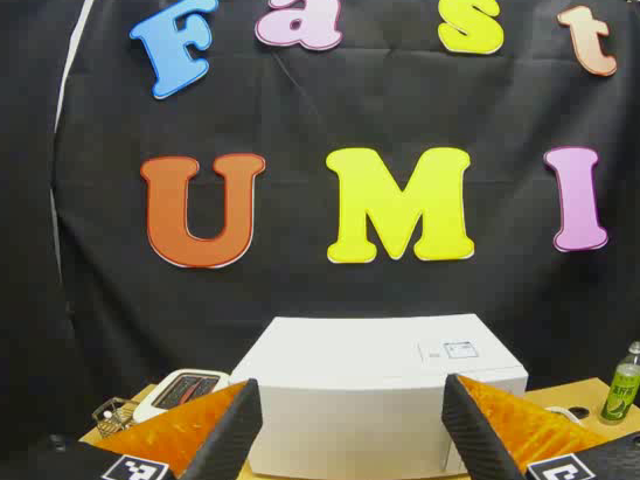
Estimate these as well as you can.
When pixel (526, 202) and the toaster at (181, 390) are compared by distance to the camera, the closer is the toaster at (181, 390).
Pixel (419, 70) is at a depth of 74.6 cm.
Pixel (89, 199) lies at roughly 74.9 cm from the camera.
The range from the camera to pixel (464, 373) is 40.5 cm.
